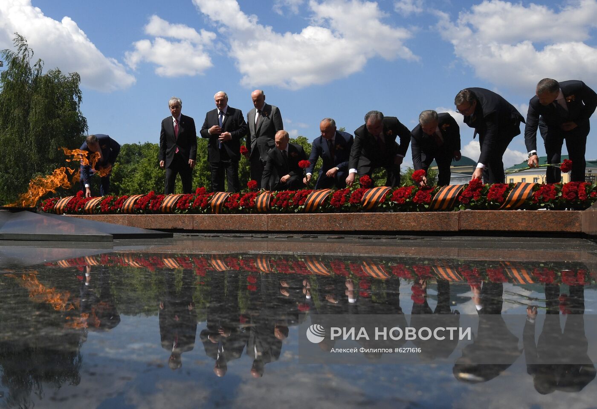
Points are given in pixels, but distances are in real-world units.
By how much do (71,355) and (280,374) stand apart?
49 centimetres

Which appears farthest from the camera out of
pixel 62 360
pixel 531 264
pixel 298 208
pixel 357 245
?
pixel 298 208

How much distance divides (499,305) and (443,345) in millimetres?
650

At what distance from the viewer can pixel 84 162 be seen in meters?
13.1

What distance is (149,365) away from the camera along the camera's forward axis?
1.15 meters

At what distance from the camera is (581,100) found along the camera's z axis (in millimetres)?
7711

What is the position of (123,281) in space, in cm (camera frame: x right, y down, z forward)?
(-82, 36, 261)

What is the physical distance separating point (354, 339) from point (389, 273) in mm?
1605

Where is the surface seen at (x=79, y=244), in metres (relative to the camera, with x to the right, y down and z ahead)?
(-2.35, 0.42, 5.94)

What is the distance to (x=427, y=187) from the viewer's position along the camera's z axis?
7867mm

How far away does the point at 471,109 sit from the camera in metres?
7.75

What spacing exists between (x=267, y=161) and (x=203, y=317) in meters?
9.00

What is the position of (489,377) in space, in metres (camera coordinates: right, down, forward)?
(0.37, 0.33, 1.07)

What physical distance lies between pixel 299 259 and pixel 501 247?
2400mm

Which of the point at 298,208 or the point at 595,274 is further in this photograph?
the point at 298,208

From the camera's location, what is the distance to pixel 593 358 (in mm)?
1194

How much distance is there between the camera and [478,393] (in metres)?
1.00

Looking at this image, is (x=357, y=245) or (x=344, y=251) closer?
(x=344, y=251)

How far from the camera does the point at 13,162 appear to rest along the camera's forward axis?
35.1m

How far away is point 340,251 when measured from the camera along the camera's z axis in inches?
185

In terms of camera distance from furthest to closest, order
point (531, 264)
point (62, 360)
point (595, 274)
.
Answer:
1. point (531, 264)
2. point (595, 274)
3. point (62, 360)

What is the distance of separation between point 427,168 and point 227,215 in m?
3.62

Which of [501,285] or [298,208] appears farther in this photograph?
[298,208]
